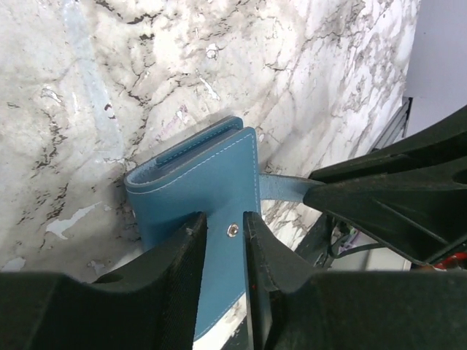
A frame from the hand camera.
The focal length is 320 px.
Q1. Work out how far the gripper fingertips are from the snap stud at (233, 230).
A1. 2.5cm

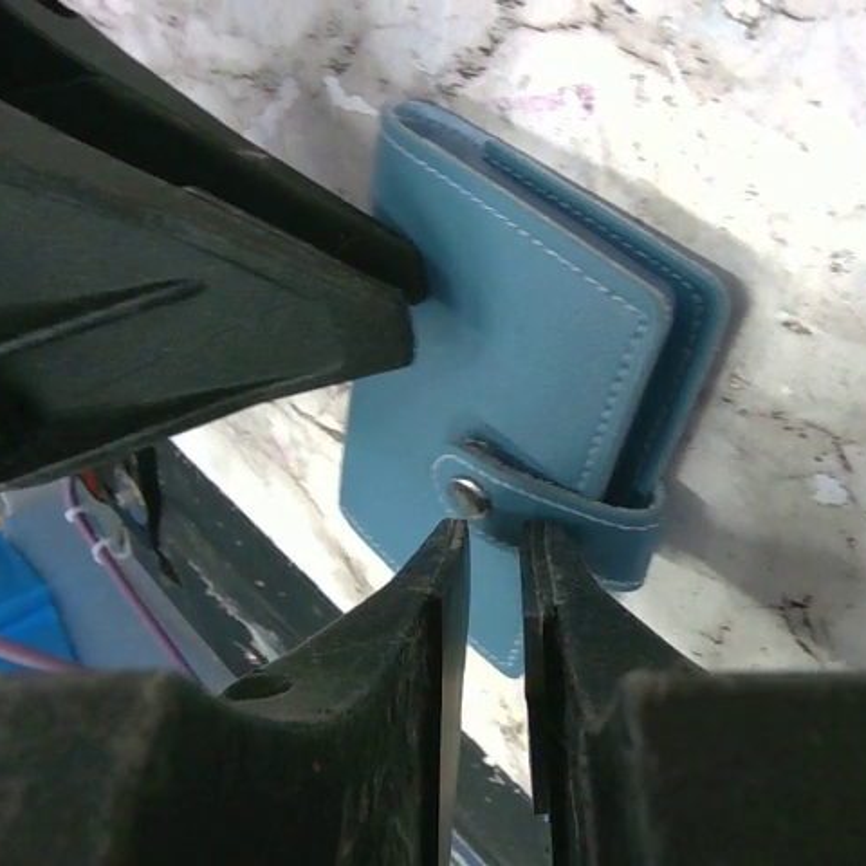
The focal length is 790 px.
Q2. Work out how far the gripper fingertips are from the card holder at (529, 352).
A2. 3.6cm

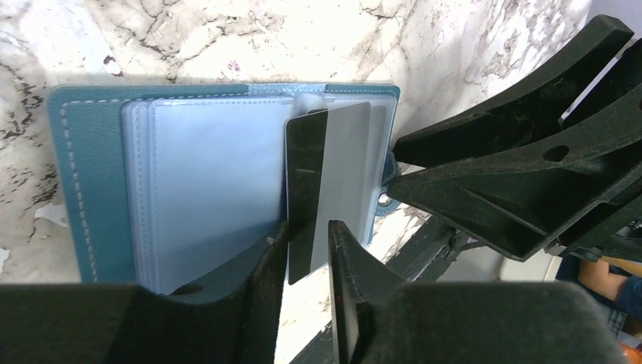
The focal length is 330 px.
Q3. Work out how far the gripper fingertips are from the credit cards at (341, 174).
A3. 3.3cm

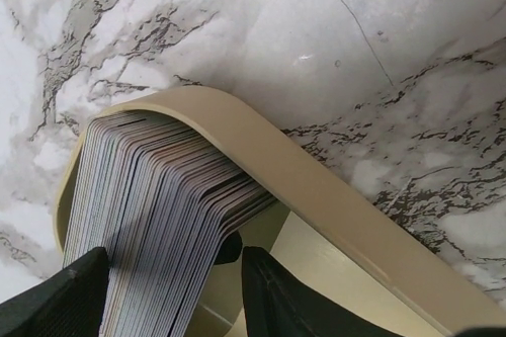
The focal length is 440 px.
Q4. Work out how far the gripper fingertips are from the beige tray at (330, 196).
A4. 5.5cm

